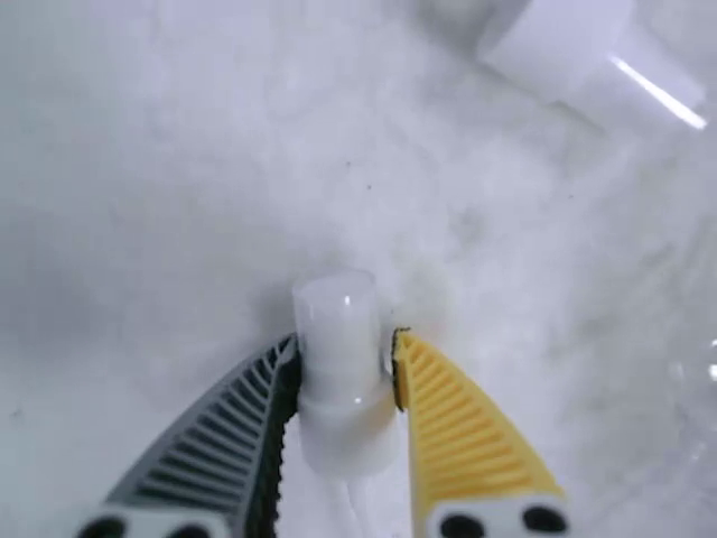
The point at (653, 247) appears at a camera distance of 121 millimeters.
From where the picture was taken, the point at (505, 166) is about 116 millimeters away.
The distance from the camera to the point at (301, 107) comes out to 114 millimeters.
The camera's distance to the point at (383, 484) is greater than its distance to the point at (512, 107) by 35 millimeters.
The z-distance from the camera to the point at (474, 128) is 114 millimeters.
